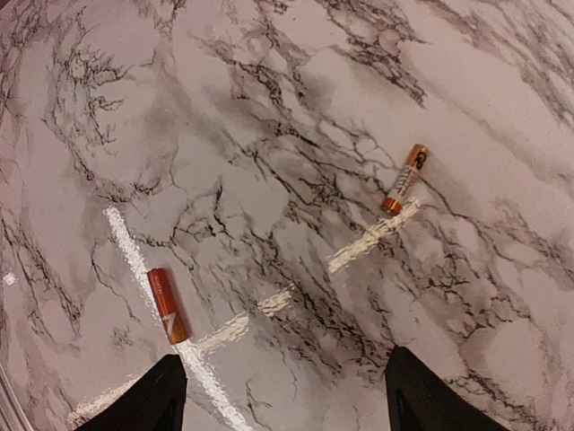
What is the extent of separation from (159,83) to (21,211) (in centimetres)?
15.3

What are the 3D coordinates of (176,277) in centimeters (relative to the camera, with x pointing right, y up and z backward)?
(-5.9, -3.6, -16.7)

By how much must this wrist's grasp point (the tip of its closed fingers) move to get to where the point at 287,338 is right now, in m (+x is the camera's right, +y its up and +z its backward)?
(0.002, -0.015, -0.061)

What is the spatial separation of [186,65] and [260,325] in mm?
177

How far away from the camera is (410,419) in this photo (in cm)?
7.6

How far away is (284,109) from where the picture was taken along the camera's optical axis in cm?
18.0

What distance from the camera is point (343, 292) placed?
0.513 ft

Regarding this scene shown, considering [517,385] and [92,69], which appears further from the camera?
[92,69]

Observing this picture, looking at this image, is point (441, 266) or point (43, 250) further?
point (43, 250)

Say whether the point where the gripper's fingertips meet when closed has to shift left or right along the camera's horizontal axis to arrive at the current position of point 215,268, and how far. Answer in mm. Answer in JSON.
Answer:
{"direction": "left", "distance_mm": 37}

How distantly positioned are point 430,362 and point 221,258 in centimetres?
13.1

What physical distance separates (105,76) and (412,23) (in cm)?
24.0

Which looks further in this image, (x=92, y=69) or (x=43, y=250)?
(x=92, y=69)

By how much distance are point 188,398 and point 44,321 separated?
0.123m

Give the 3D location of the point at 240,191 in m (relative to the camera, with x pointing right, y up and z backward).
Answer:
(-0.022, 0.012, -0.172)

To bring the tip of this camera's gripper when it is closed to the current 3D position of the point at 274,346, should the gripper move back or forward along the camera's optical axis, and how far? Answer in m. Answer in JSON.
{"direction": "forward", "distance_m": 0.060}

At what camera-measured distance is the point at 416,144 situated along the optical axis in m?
0.168

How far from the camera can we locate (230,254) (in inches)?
6.54

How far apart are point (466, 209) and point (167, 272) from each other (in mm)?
177

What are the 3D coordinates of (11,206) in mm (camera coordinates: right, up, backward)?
(-226, 6, -192)

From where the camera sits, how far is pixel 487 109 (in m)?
0.167

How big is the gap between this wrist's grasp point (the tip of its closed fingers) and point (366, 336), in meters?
0.073

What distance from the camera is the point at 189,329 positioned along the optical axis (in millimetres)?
160

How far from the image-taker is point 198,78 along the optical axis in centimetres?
19.1

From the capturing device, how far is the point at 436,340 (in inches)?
5.72
